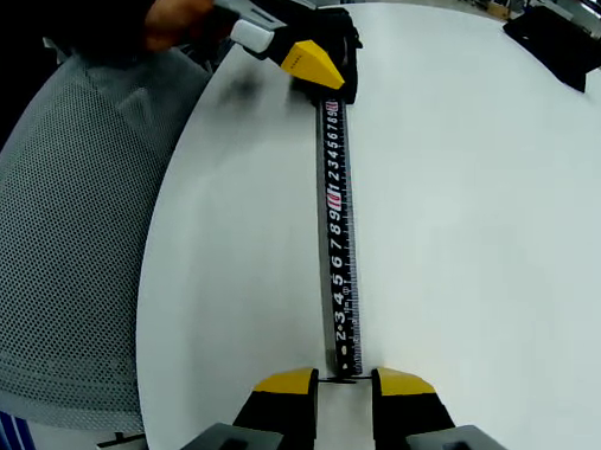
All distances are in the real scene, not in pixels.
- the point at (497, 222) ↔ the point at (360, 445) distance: 17 cm
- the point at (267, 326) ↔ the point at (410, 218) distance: 11 cm
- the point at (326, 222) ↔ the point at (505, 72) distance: 33 cm
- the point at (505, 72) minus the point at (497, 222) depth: 7 cm
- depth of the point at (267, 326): 14 cm
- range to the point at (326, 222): 16 cm
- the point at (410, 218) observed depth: 15 cm
